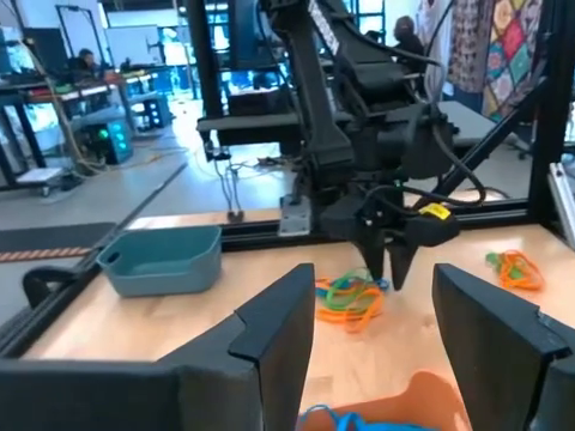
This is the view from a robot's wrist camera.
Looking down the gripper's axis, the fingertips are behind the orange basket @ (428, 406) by 14.2 cm.
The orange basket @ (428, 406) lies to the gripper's right.
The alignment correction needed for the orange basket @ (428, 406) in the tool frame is 5.8 cm to the right and 19.0 cm down.
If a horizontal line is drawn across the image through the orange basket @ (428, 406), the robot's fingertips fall above it.
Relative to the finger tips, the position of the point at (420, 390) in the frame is lower.
